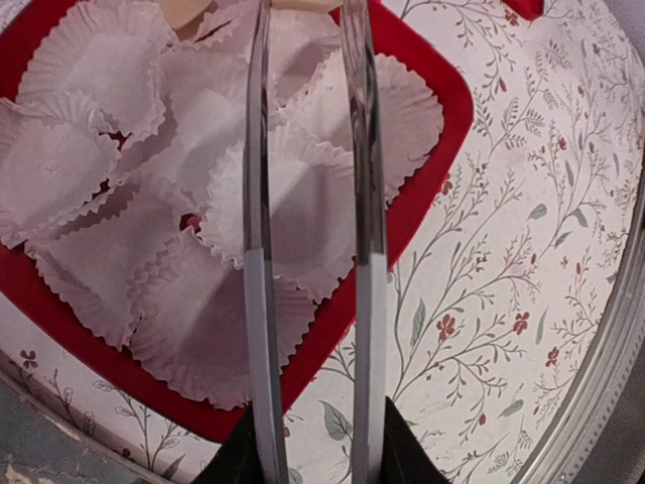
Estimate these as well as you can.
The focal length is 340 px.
What's the distance from my viewpoint to pixel (321,399)? Tell me briefly.
In this image, the depth of pixel (321,399) is roughly 7.0 inches.
depth of pixel (59,342)
Tell me briefly.
Pixel (59,342) is at a depth of 3.6 inches.
Guess how far pixel (93,158) is from the lens. Tell me briefly.
The range from the camera to pixel (93,158) is 5.1 inches.
Is the distance from the camera to pixel (382,409) smaller than the distance from the camera to pixel (542,402)? Answer yes or no.
Yes
i need the depth for pixel (210,82)
Tell me briefly.
Pixel (210,82) is at a depth of 5.4 inches.
Give me the direct distance from pixel (382,409) to pixel (59,342). Tell me briefly.
A straight line from pixel (382,409) to pixel (59,342) would be 4.2 inches long.
please estimate depth for pixel (291,213)
Tell me briefly.
Measured from the camera, pixel (291,213) is 6.1 inches away.
In three-dimensional space, how far apart are pixel (321,399) and pixel (210,82)? Tell me briefly.
The segment joining pixel (321,399) and pixel (210,82) has a length of 6.7 inches.
